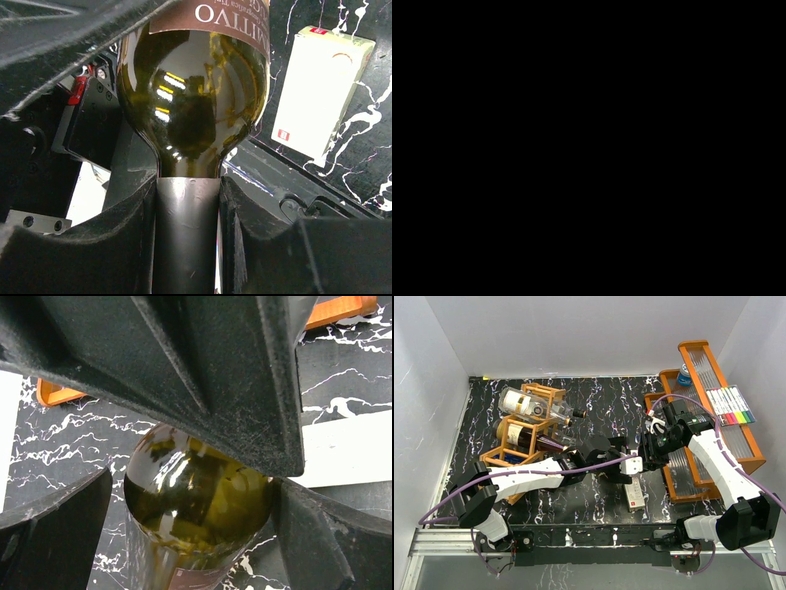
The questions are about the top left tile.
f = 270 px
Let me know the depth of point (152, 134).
about 11.1 cm

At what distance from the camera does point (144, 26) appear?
about 10.5 cm

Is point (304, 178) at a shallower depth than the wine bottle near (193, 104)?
no

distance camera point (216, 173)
about 11.9 cm

